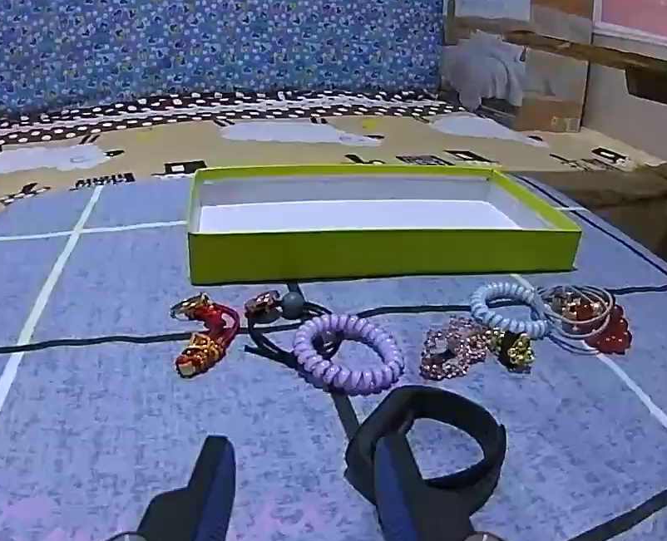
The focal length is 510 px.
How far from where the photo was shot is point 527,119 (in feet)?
4.38

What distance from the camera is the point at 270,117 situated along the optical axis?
1232mm

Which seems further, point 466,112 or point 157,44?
point 466,112

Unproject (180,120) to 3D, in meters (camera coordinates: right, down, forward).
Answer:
(-0.365, -0.372, 1.172)

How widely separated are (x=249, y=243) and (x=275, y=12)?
1.31 m

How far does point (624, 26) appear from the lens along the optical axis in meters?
1.26

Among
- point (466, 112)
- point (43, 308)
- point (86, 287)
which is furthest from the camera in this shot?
point (466, 112)

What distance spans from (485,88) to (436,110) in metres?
0.17

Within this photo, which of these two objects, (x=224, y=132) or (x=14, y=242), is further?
(x=224, y=132)

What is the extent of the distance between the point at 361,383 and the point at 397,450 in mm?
111

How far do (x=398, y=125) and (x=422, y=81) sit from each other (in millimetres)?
503

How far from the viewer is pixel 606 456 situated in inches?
7.34

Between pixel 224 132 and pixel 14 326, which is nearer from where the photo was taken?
pixel 14 326

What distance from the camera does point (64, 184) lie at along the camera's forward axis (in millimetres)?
706

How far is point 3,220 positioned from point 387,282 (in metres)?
0.34

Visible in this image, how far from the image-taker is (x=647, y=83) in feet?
1.81

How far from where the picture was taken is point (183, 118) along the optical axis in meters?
1.19

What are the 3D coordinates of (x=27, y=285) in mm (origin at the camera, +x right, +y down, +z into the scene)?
(-199, 6, 292)

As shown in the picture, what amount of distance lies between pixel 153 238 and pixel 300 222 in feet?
0.38

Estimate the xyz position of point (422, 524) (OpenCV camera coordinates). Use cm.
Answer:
(1.6, 4.4, 8.1)

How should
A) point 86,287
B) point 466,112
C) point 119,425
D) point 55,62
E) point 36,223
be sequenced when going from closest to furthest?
point 119,425, point 86,287, point 36,223, point 55,62, point 466,112

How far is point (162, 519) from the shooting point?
80 mm

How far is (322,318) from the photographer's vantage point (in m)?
0.25
